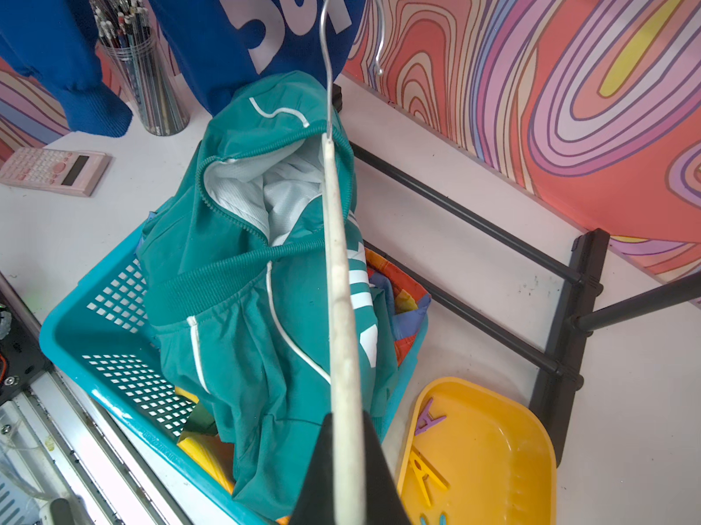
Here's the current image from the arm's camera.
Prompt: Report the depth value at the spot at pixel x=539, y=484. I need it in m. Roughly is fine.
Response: Approximately 0.33 m.

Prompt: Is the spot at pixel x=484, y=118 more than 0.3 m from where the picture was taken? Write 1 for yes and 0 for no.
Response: 1

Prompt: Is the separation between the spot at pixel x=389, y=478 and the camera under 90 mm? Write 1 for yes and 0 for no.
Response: 1

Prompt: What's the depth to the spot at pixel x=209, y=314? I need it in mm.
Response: Approximately 199 mm.

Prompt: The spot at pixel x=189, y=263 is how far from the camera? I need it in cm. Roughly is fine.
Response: Approximately 21 cm.

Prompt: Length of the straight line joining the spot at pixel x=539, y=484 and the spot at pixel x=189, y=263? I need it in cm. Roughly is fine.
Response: Approximately 42 cm.

